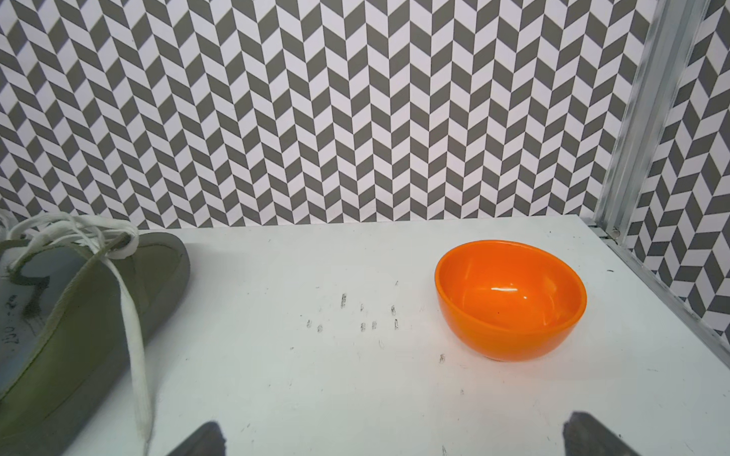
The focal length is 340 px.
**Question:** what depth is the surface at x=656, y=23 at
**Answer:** 379 mm

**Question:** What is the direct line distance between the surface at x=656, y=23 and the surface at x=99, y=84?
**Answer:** 652 mm

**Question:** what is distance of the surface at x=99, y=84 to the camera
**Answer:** 422 mm

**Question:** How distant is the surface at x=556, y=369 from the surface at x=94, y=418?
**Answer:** 347 mm

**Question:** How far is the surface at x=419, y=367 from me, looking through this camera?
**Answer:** 268 mm

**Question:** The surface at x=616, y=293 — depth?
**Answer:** 350 mm

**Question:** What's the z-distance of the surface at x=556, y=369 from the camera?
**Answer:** 265 mm

